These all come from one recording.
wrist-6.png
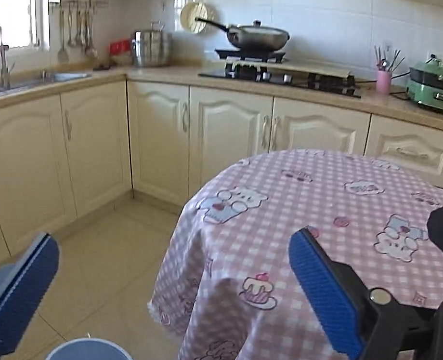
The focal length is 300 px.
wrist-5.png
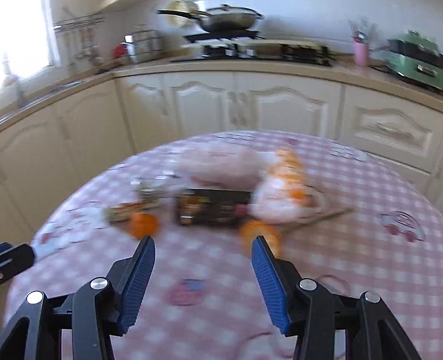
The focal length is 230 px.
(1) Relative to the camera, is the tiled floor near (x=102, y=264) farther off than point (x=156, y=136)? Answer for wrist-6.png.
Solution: Nope
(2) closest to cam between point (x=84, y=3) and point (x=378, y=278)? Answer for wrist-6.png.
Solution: It looks like point (x=378, y=278) is nearer.
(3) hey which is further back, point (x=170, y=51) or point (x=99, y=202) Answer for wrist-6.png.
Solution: The farther one is point (x=170, y=51).
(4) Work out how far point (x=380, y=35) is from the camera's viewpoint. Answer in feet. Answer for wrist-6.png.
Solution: Somewhere near 4.3 feet.
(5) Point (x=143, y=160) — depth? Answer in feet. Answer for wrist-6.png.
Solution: Approximately 5.4 feet.
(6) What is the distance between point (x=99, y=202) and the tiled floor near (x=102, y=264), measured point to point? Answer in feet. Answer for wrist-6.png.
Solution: Best guess: 1.3 feet.
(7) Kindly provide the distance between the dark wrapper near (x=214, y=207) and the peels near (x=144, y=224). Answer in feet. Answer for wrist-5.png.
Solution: ~0.3 feet
